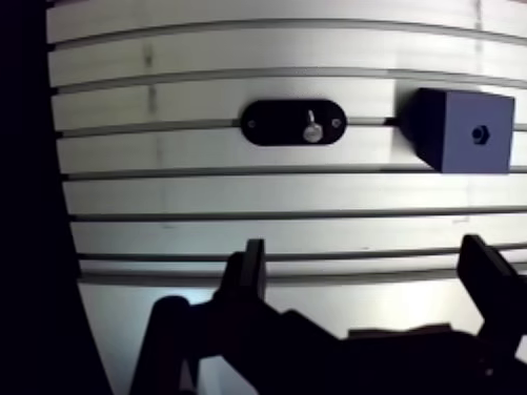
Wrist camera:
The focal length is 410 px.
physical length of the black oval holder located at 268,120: 4in.
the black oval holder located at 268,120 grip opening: 2in.
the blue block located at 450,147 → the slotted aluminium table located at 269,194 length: 7in.
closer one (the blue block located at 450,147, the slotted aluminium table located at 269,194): The blue block.
